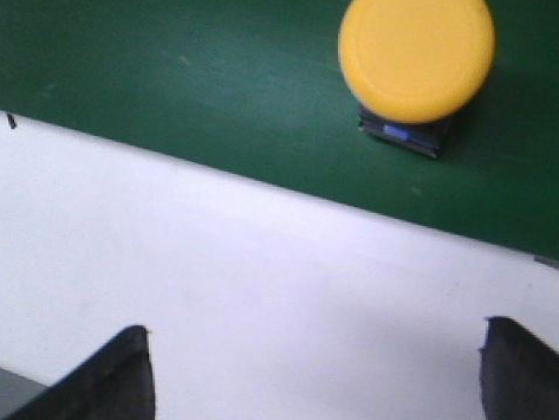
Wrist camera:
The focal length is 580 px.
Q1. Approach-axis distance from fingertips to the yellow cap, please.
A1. 5.2 centimeters.

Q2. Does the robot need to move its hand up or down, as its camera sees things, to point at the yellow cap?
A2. Up.

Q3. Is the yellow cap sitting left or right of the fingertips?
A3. Right.

